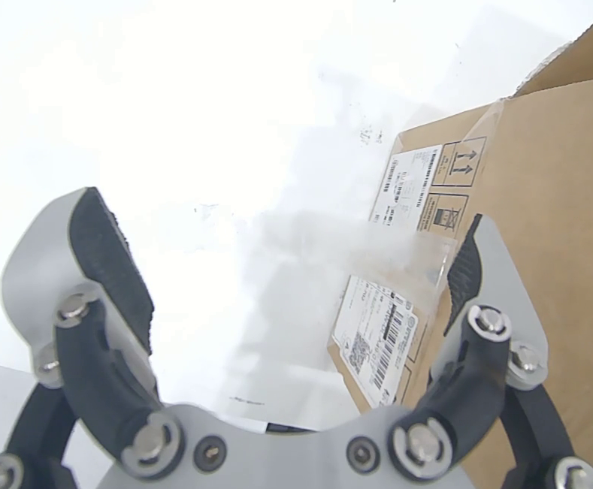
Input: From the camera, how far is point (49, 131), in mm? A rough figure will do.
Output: 307
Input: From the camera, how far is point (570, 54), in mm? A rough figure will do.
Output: 169
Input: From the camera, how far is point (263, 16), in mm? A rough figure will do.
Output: 316
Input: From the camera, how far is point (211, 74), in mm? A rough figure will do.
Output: 319
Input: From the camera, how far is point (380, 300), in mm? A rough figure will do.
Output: 291
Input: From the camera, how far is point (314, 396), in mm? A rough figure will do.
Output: 397
